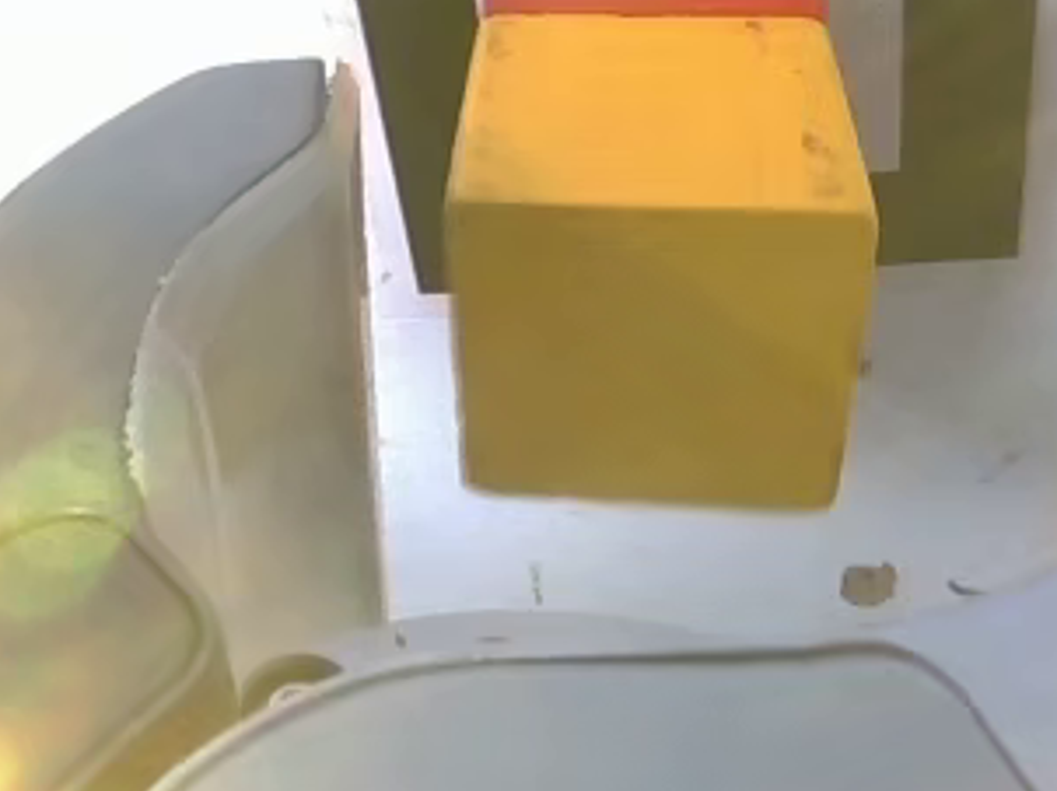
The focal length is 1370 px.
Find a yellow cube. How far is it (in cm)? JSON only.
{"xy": [659, 204], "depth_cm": 13.1}
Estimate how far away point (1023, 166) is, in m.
0.208
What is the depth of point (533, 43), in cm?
15.8
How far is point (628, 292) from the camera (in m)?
0.137
